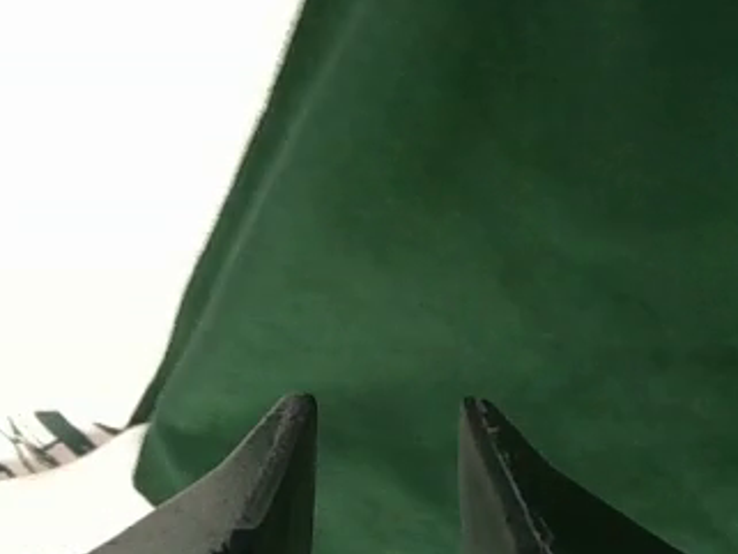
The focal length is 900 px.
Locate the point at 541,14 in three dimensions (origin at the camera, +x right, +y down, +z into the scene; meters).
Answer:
(0.027, -0.041, 0.139)

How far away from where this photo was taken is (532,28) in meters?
0.14

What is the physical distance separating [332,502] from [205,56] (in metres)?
0.10

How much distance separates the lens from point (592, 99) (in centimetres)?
14.2

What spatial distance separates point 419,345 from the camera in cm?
18.3

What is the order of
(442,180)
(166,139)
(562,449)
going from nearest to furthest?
(442,180)
(562,449)
(166,139)

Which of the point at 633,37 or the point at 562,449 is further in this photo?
the point at 562,449

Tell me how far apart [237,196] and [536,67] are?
0.271 ft

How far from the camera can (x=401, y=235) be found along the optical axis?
0.557ft

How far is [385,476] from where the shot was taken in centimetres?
20.1

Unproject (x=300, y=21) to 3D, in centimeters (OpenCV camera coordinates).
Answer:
(-1.3, -4.8, 17.0)

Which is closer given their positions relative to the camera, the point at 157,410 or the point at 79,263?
the point at 157,410

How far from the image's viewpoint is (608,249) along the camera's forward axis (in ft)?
0.51

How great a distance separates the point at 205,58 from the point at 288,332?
0.199 feet

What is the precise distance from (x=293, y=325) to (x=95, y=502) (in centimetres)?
15.4

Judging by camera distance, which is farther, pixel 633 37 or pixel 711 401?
pixel 711 401

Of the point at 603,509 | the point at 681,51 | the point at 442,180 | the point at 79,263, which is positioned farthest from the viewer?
the point at 79,263

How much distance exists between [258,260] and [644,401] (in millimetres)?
82

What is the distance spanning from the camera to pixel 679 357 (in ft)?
0.53

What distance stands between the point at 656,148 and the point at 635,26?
20 mm

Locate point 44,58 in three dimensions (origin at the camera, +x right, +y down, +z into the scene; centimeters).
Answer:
(-7.8, -5.2, 21.8)

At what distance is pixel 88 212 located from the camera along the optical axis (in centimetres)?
23.7

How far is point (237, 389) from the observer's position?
207 mm
